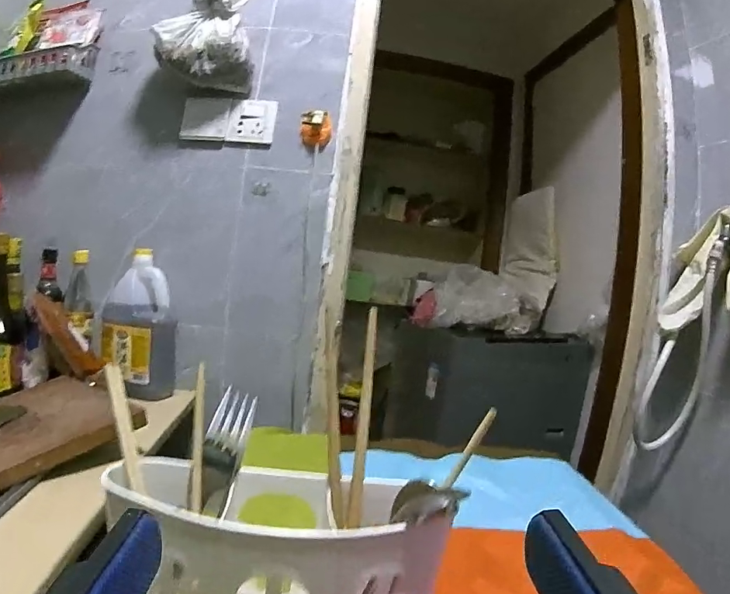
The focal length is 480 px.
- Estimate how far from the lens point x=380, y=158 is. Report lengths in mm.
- About 2171 mm.
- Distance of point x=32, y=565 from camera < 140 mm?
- nope
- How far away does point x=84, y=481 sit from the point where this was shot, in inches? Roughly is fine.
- Around 16 in.
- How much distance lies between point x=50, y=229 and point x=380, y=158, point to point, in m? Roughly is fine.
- Close to 1.63 m.
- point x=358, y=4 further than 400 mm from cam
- yep
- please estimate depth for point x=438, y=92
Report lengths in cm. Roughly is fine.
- Depth: 218 cm.
